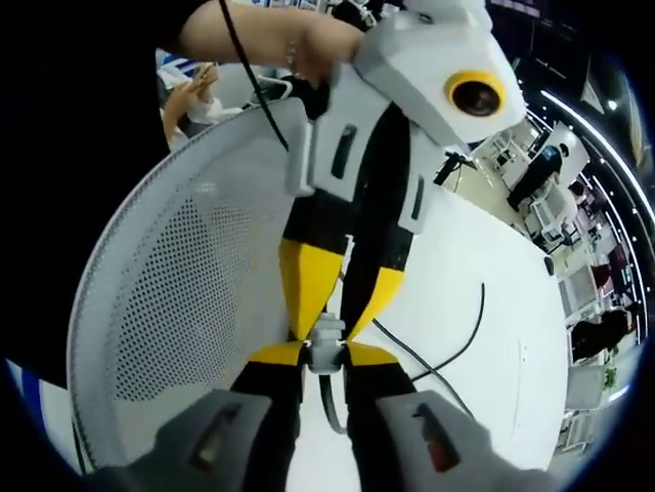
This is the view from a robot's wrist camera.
The spot at pixel (424, 293) and the spot at pixel (472, 369): distance? Answer in centimetres. No need to be exact. Roughly 20 cm.
Which sits closer to the camera, the spot at pixel (447, 125) or the spot at pixel (424, 293), in this frame? The spot at pixel (447, 125) is closer.
distance from camera to the spot at pixel (501, 300)? Answer in centimetres. No need to be exact. It's roughly 42 cm from the lens.
What is the distance between the camera and the spot at pixel (472, 369)? Answer in centimetres. No need to be exact. About 30 cm from the camera.
Is the spot at pixel (461, 205) or the spot at pixel (374, 284) the nearer one? The spot at pixel (374, 284) is closest.
Distance between the spot at pixel (496, 226) and the spot at pixel (501, 300) please
Answer in centimetres. No need to be exact. Straight line: 32 cm.
So how far away from us is the spot at pixel (496, 226) in this picture? Answer in centimetres. No need to be exact. Looks like 59 cm.
